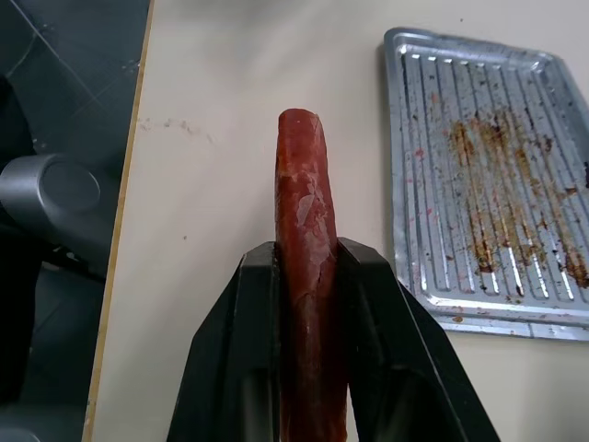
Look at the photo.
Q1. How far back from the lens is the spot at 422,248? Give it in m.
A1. 0.199 m or so.

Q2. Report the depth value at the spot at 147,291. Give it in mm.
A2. Estimated at 179 mm.

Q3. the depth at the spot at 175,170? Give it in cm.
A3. The depth is 21.8 cm.

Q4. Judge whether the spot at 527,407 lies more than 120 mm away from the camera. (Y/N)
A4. Y

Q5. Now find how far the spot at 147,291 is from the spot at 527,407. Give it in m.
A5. It comes to 0.189 m.

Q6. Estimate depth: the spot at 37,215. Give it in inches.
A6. It's roughly 14.1 in from the lens.

